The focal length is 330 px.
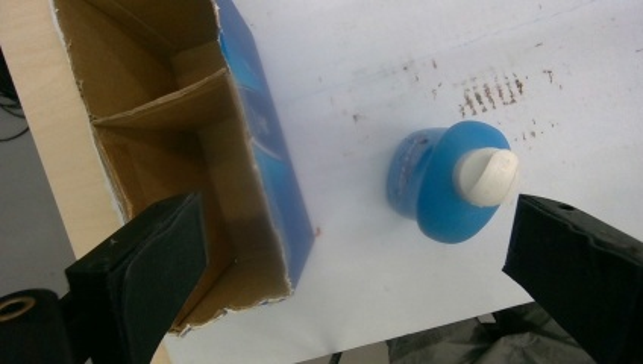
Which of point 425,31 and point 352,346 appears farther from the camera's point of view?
point 352,346

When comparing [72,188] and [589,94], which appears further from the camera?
[72,188]

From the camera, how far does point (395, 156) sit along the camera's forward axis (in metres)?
0.35

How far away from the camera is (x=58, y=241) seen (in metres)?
1.10

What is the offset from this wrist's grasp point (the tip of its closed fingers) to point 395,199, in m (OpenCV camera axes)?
(0.065, 0.010, 0.225)

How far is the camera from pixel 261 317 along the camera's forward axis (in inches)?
15.37

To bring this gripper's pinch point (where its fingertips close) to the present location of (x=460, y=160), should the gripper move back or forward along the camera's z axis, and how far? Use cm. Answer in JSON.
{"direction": "forward", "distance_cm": 7.7}

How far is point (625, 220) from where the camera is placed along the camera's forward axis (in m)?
0.36

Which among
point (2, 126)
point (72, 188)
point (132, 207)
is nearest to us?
point (132, 207)

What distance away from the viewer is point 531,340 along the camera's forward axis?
1.577 feet

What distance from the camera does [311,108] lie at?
370 mm

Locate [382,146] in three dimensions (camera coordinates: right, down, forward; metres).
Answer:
(0.068, -0.040, 0.369)

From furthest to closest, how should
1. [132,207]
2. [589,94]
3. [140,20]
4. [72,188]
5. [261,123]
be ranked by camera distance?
[72,188] > [589,94] > [140,20] > [261,123] > [132,207]

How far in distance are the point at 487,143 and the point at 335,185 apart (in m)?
0.20

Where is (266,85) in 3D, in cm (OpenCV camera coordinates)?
(-6.0, -10.4, 35.2)

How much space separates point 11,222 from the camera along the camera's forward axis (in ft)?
3.65

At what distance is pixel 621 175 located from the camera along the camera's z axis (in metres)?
0.36

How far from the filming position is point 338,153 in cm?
37.2

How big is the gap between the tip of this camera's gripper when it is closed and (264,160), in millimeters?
134

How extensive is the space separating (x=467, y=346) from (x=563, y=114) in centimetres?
33.7

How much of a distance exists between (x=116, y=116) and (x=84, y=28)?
8.0 cm

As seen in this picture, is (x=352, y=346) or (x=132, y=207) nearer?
(x=132, y=207)

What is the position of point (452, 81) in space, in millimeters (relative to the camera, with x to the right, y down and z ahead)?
(144, -111, 361)

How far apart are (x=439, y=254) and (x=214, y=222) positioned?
0.25 metres

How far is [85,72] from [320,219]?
0.827 ft

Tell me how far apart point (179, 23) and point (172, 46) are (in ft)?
0.14

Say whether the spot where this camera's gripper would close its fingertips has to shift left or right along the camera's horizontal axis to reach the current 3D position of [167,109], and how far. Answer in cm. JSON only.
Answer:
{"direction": "left", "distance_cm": 11.9}
